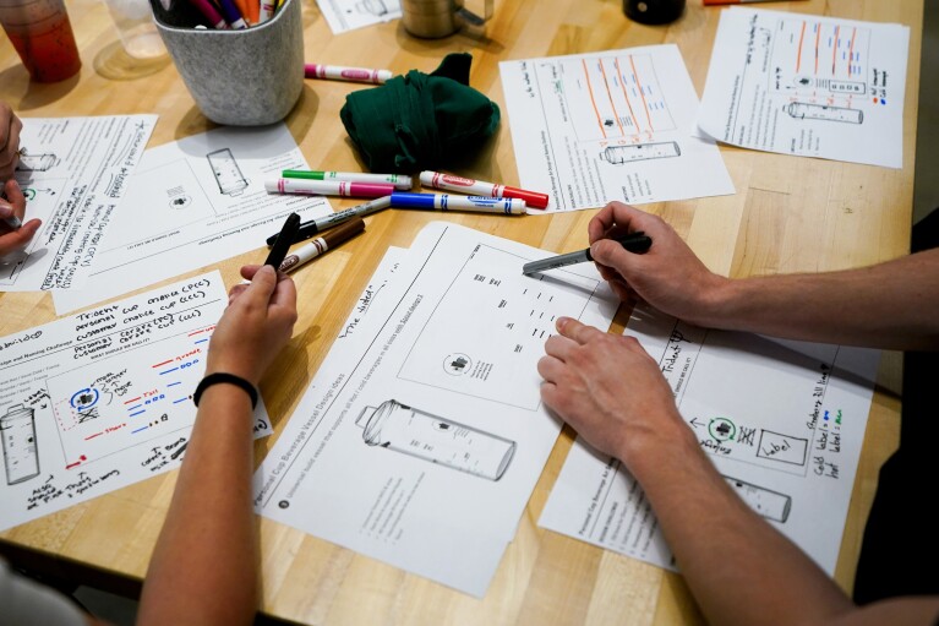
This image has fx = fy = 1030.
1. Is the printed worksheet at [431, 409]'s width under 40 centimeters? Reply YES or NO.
YES.
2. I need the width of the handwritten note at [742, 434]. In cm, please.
21.6 centimeters.
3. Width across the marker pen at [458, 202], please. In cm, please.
1.3 centimeters.
